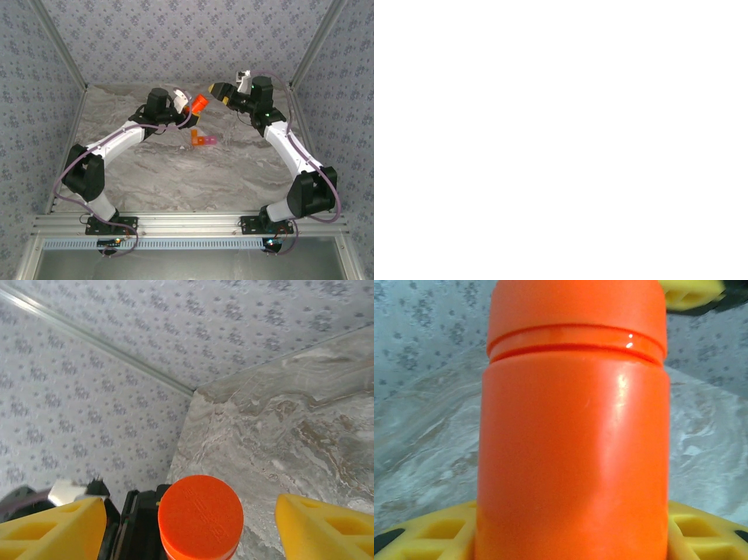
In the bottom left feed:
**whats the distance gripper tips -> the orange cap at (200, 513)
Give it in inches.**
approx. 0.6 in

